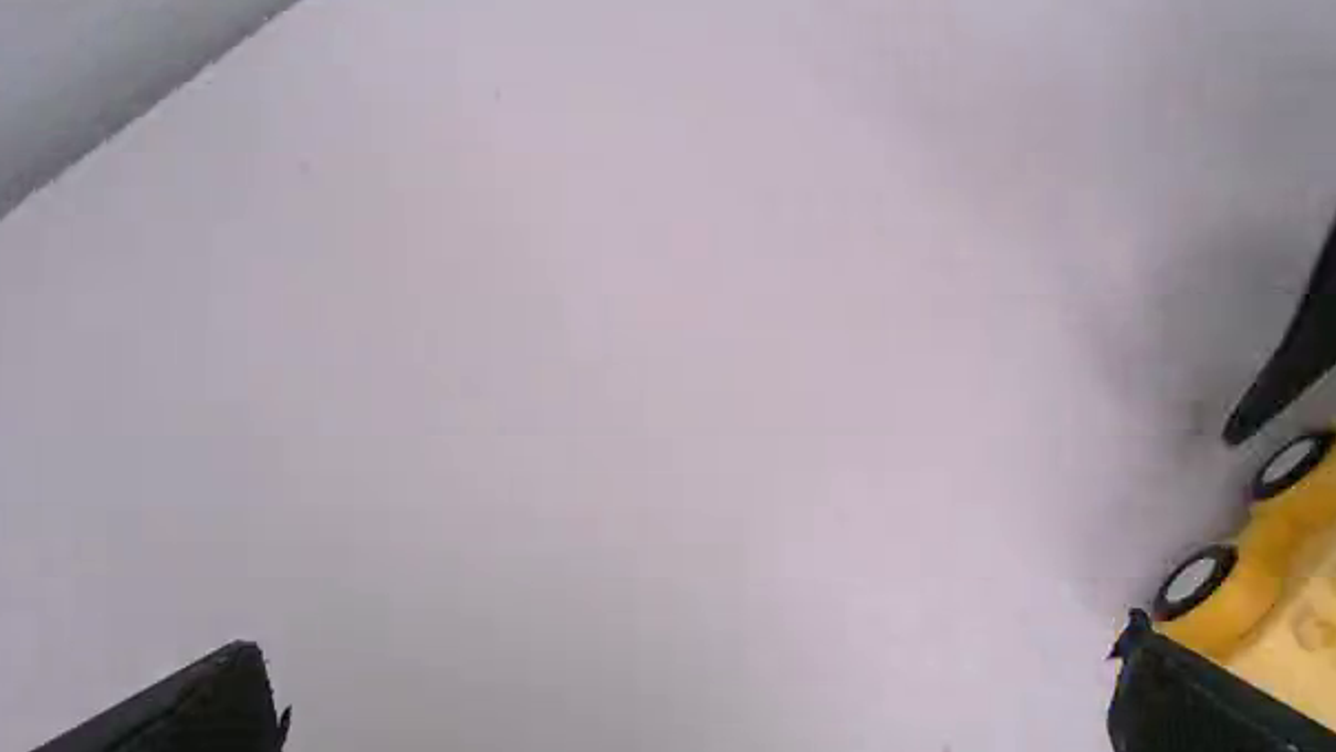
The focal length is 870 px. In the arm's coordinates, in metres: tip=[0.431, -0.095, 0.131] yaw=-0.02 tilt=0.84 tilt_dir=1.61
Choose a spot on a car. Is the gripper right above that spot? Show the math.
Car: at (1308, 609)
Going straight down, the gripper lands at: (733, 704)
Offset right in the picture ≈ 0.145 m
Offset up in the picture ≈ 0.019 m
Picture right, in the arm's axes = (cos(yaw), sin(yaw)) = (cos(-0.02), sin(-0.02)) = (1.000, -0.020)
Picture up, in the arm's axes = (-sin(yaw), cos(yaw)) = (0.020, 1.000)
Move = offset right × picture right + offset up × picture up = 0.145 × (1.000, -0.020) + 0.019 × (0.020, 1.000) = (0.145, 0.016) m
New position = tip + move = (0.431, -0.095) + (0.145, 0.016) = (0.576, -0.079) m
Length of the move = √(0.145² + 0.016²) = 0.146 m
Lined up (within 0.02 m)? 0.146 ≥ 0.02, so no
